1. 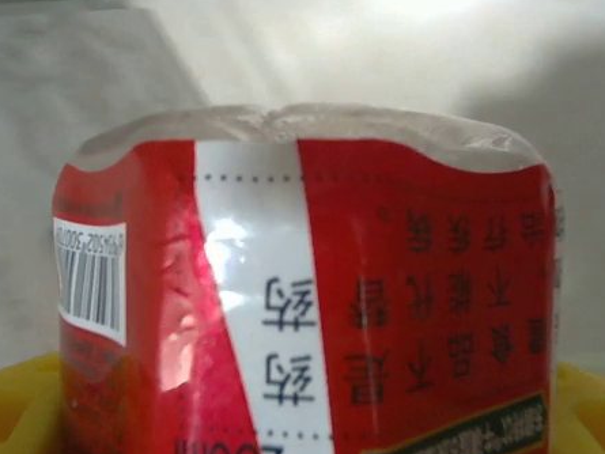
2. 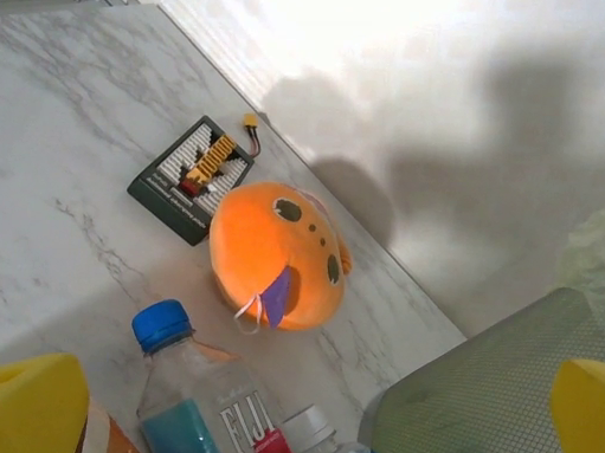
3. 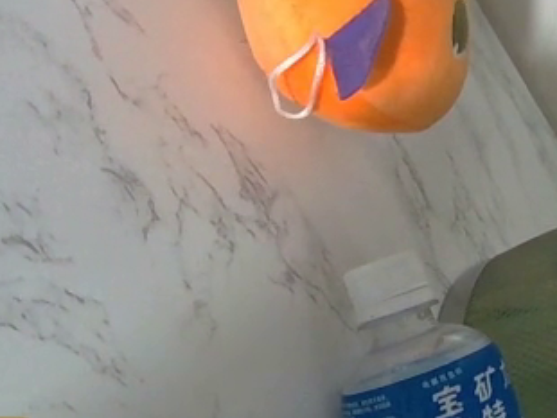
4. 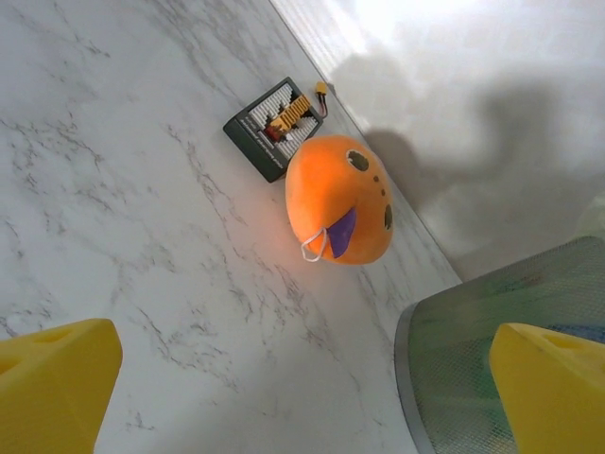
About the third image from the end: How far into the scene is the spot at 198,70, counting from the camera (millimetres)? 539 mm from the camera.
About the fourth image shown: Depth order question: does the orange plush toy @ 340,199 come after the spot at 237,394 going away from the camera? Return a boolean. True
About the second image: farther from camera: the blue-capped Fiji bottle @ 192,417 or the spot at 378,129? The farther one is the spot at 378,129.
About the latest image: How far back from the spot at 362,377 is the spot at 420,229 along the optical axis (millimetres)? Just about 257 mm.
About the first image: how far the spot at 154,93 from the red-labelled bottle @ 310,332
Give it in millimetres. My estimate is 520 mm.
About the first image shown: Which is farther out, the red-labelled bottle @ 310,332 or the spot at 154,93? The spot at 154,93, by depth.
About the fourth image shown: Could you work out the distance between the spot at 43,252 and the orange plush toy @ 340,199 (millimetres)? ~191 mm
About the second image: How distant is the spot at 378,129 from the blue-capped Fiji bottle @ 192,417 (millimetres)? Somewhere around 427 mm.
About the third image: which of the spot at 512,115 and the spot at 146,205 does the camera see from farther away The spot at 512,115 is further.
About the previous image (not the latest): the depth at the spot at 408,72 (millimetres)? Somewhere near 257 mm.
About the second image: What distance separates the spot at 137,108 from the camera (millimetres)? I'd estimate 420 mm.
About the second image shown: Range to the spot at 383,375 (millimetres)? It's about 458 mm away.
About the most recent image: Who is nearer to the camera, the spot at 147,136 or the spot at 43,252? It looks like the spot at 43,252 is nearer.
